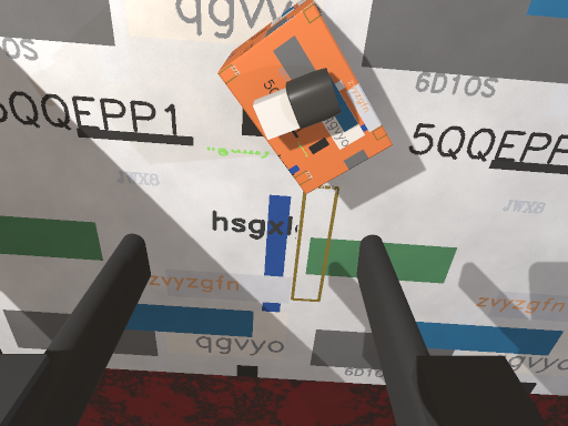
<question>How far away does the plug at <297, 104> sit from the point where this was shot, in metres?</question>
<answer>Estimated at 0.173 metres.</answer>
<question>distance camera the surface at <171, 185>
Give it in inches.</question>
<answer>Roughly 11.2 inches from the viewpoint.</answer>
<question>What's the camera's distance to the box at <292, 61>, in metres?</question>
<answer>Roughly 0.183 metres from the viewpoint.</answer>
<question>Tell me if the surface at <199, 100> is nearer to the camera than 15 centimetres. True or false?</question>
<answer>False</answer>
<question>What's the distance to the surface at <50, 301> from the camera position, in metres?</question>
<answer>0.346 metres.</answer>
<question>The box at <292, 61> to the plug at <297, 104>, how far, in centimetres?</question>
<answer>Somewhere around 2.5 centimetres.</answer>
